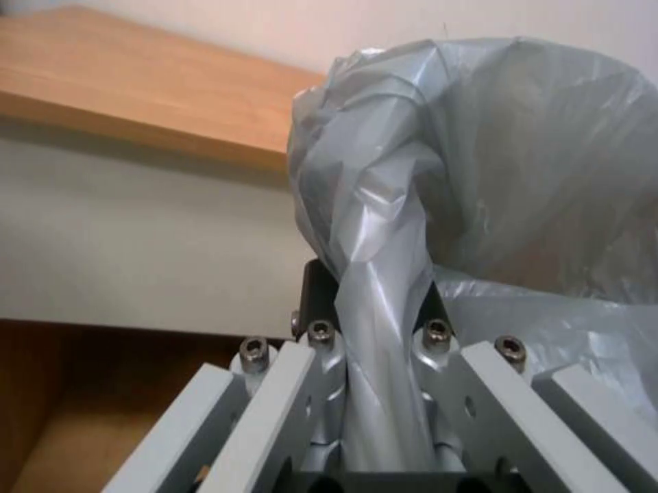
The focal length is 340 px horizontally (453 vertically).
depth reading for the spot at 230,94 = 325 mm
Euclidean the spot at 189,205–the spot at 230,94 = 105 mm
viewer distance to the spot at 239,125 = 265 mm
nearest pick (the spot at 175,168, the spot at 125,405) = The spot at 175,168
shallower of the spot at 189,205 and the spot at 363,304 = The spot at 363,304
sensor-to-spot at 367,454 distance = 91 mm
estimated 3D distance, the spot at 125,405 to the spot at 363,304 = 551 mm
